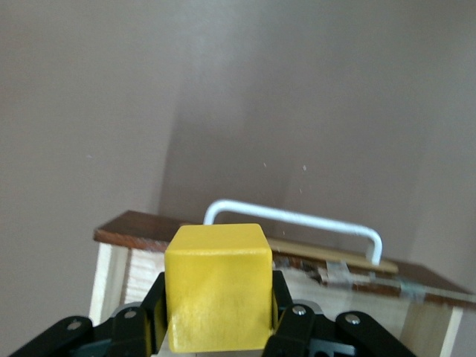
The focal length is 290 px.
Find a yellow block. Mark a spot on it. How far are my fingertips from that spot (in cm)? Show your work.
Where the fingertips would meet: pixel (220, 284), depth ≈ 16.4 cm
Yellow block: pixel (217, 286), depth ≈ 12.8 cm
Ahead = object depth - fingertip depth = 12.8 - 16.4 = -3.6 cm
Right of the fingertips ≈ 0.1 cm
Down from the fingertips ≈ -1.2 cm
Straight-line distance = √(ahead² + right² + down²) = √((-3.6)² + 0.1² + (-1.2)²) = 3.8 cm
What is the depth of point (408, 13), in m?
0.371
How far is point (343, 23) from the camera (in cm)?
37.0
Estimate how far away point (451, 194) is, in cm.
41.2
